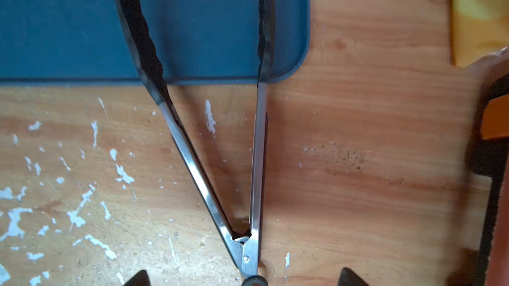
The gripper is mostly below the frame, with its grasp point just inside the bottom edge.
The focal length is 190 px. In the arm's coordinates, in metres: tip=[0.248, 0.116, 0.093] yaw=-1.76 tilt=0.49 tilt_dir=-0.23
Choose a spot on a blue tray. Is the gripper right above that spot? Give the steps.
Blue tray: pixel (42, 41)
Going straight down, the gripper lands at: (244, 237)
Gap right in the image ≈ -0.177 m
Gap up in the image ≈ 0.153 m
Image right, in the arm's axes = (cos(yaw), sin(yaw)) = (cos(-1.76), sin(-1.76)) = (-0.188, -0.982)
Image up, in the arm's axes = (-sin(yaw), cos(yaw)) = (0.982, -0.188)
Move = gap right × image right + gap up × image up = -0.177 × (-0.188, -0.982) + 0.153 × (0.982, -0.188) = (0.184, 0.145) m
Goal = tip + move = (0.248, 0.116) + (0.184, 0.145) = (0.432, 0.261) m
Length of the move = √(0.184² + 0.145²) = 0.234 m
Lined up (within 0.02 m)? 0.234 ≥ 0.02, so no
